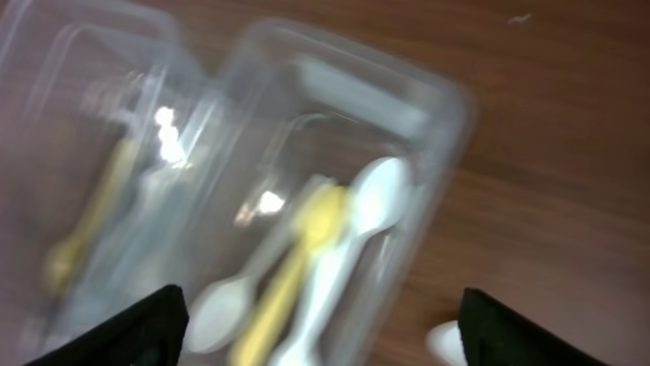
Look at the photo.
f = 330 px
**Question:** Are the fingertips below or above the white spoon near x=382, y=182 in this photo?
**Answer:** Below

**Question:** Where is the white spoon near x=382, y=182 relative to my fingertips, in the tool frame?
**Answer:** Right by 4.5 cm, down by 3.5 cm, forward by 15.9 cm

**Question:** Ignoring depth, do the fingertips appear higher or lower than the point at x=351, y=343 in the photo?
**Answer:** Higher

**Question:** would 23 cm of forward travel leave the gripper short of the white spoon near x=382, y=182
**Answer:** No

